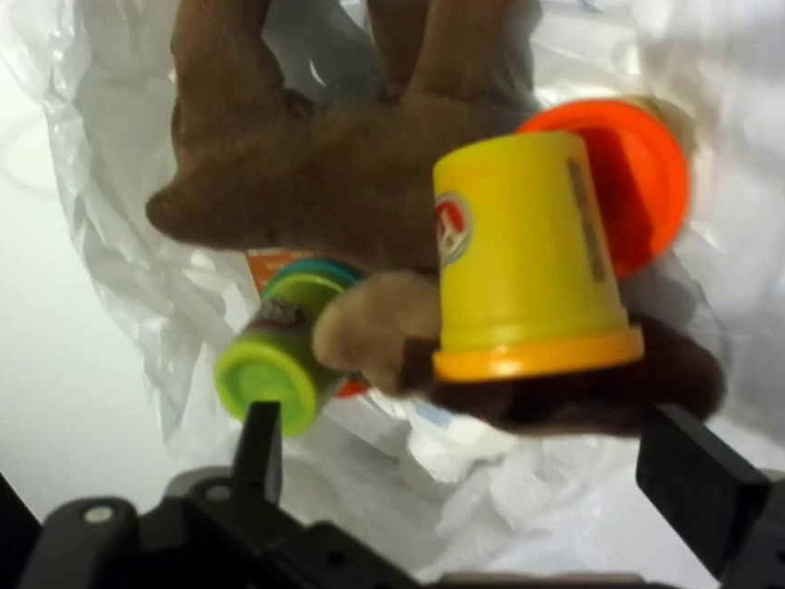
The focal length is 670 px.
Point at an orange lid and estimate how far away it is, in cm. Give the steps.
Location: (632, 147)
Edges: (574, 103), (671, 243)
Apparent size = sqrt((671 - 574)^2 + (243 - 103)^2) = 170 px
Actual size: about 4.6 cm
Distance = focal length * actual size / apparent size = 670 * 4.6 / 170 = 18.1 cm
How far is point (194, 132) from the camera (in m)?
0.198
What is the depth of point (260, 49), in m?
0.194
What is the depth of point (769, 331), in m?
0.207
